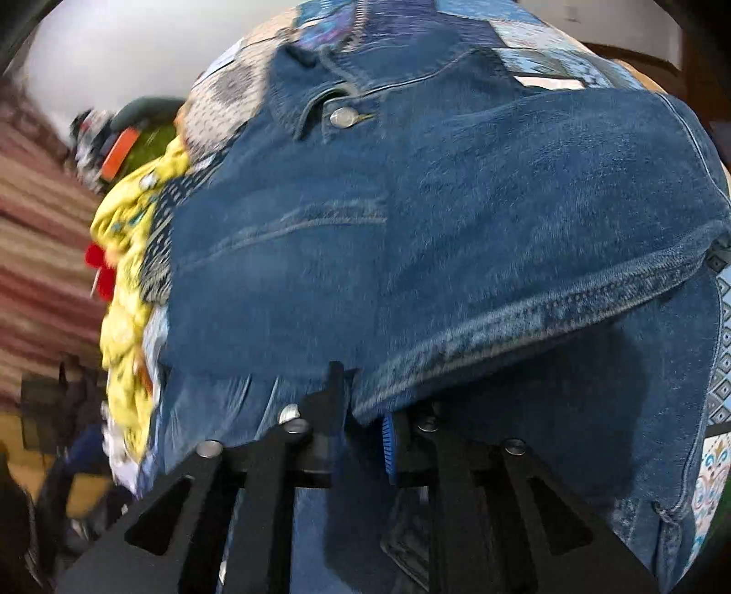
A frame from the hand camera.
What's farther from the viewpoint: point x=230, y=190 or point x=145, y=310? point x=145, y=310
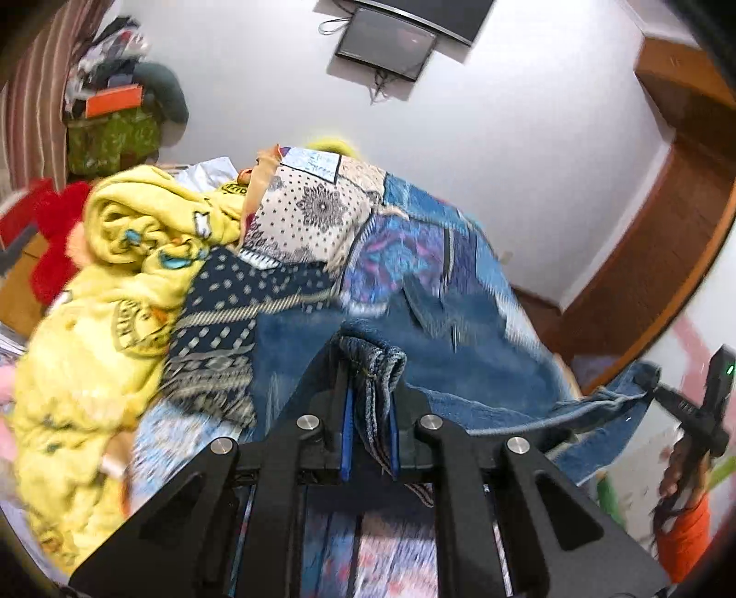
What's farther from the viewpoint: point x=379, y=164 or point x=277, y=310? point x=379, y=164
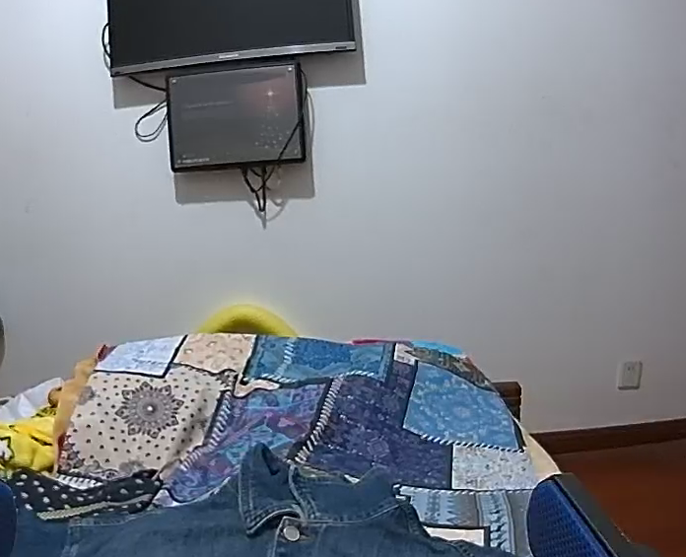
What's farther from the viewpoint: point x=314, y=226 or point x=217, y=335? point x=314, y=226
